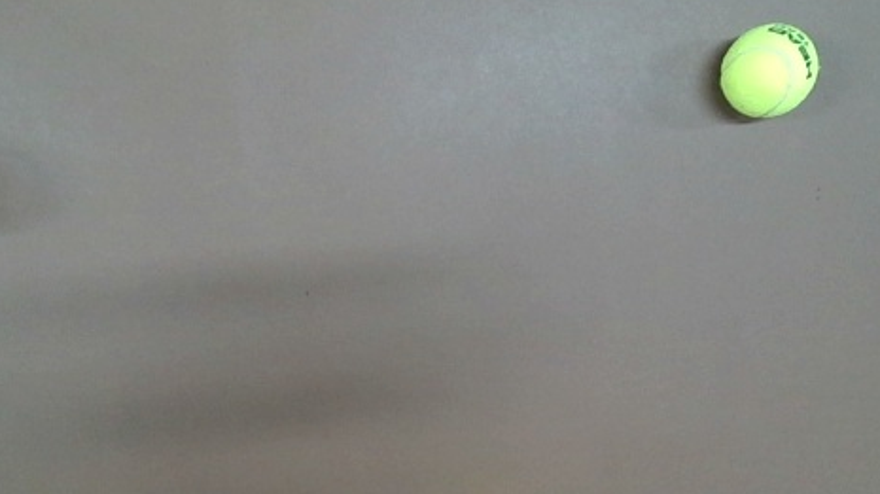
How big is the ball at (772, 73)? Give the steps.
Physical span ≈ 6.5 cm
Endpoints: (738, 39), (801, 102)
Apparent span = √((801 - 738)² + (102 - 39)²) = 89 px
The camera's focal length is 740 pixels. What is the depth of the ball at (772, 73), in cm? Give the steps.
Distance from the camera = focal length × physical span / apparent span = 740 × 6.5 / 89 = 54.0 cm
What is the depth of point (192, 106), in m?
0.590
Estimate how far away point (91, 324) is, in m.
0.637
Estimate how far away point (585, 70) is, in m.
0.576
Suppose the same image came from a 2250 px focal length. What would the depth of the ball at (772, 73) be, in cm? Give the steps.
Distance from the camera = focal length × physical span / apparent span = 2250 × 6.5 / 89 = 164.3 cm
